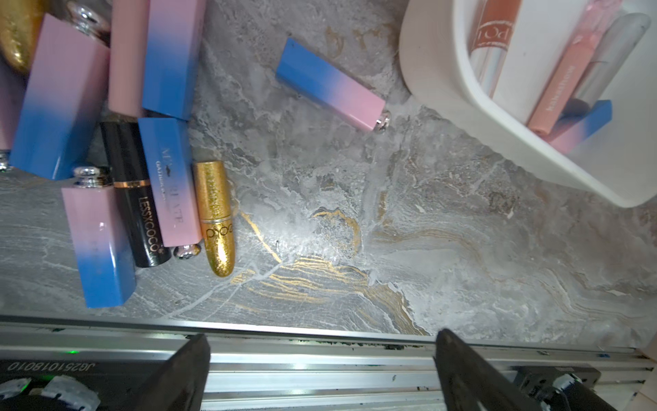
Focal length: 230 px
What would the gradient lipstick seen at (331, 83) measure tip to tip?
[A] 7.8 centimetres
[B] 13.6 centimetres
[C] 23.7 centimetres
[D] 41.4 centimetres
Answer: A
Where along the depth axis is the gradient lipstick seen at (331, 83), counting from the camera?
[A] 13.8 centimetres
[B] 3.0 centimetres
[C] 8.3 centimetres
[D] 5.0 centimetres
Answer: A
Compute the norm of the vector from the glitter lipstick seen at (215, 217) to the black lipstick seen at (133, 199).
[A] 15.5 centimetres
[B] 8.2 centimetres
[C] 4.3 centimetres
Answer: C
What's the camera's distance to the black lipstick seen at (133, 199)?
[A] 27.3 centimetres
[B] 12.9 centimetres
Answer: B
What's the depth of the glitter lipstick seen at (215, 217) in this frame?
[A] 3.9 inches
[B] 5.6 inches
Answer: B
